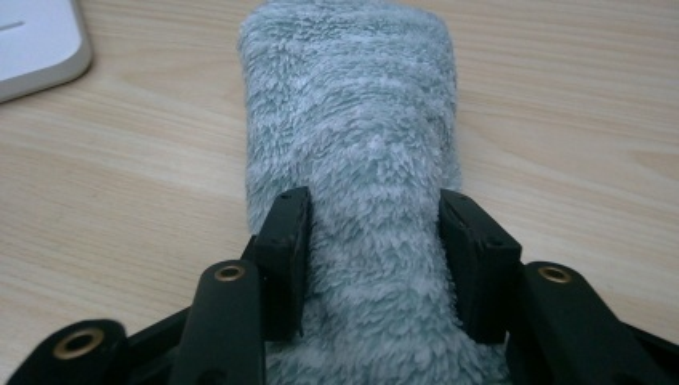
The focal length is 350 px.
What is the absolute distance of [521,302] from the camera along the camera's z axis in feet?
0.23

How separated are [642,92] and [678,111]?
0.056 ft

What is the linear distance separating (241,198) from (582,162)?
150 mm

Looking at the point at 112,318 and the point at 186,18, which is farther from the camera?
the point at 186,18

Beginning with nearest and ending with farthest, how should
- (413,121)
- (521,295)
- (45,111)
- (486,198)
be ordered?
1. (521,295)
2. (413,121)
3. (486,198)
4. (45,111)

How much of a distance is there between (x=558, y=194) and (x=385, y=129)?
96 mm

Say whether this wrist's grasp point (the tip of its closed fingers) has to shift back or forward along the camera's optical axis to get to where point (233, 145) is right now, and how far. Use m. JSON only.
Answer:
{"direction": "forward", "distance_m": 0.046}

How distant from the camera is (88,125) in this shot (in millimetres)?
165

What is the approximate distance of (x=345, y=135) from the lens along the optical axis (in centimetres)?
9.5

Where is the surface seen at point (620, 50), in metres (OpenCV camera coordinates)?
(0.156, -0.079, 0.191)

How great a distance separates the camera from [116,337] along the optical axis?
0.178 ft

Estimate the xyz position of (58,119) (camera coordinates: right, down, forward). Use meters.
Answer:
(-0.135, -0.036, 0.167)

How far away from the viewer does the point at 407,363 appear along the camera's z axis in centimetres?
7.0

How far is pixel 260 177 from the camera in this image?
0.10 meters

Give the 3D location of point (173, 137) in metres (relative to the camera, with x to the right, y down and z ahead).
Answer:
(-0.076, -0.026, 0.161)

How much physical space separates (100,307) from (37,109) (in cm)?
11.5

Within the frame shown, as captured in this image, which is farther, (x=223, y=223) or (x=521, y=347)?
(x=223, y=223)

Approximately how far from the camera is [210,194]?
0.14 meters

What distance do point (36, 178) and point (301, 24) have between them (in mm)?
133

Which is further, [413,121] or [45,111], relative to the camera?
[45,111]

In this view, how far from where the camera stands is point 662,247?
0.13m

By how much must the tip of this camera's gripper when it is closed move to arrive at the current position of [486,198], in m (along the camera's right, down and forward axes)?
(0.052, -0.006, 0.031)

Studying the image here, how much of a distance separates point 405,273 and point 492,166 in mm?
95

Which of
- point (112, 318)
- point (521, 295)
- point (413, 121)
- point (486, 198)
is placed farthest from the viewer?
point (486, 198)

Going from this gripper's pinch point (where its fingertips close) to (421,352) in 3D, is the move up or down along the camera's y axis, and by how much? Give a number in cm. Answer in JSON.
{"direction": "down", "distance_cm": 2.4}

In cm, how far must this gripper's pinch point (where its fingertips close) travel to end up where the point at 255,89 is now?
5.6

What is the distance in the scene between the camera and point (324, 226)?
0.292ft
